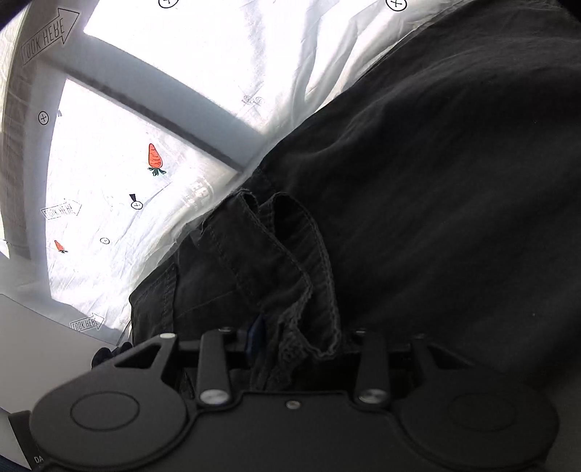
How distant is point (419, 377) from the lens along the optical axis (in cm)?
6.5

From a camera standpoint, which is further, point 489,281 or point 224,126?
point 224,126

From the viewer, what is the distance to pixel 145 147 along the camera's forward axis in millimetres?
365

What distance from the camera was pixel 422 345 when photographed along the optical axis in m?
0.080

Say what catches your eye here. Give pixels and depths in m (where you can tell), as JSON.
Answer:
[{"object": "black trousers", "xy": [287, 261]}, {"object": "garment", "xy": [453, 182], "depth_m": 0.127}, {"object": "grey panel", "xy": [43, 349]}]

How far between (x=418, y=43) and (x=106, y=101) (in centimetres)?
41.0

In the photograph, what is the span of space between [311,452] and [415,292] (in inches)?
3.85

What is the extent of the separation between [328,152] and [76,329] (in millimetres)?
948

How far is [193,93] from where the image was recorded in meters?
0.305

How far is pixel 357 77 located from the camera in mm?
282

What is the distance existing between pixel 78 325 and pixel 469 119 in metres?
1.046

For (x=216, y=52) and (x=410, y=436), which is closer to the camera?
(x=410, y=436)

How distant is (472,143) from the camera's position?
121mm

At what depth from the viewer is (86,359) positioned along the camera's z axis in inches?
24.64

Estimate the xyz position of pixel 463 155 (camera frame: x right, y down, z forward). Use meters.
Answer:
(0.094, -0.055, 0.125)

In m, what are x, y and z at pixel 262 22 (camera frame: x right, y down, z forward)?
(-0.043, -0.279, 0.238)

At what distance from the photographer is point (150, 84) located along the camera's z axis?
0.278 meters

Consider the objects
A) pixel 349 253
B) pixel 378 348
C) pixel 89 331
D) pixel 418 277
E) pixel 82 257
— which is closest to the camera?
pixel 378 348
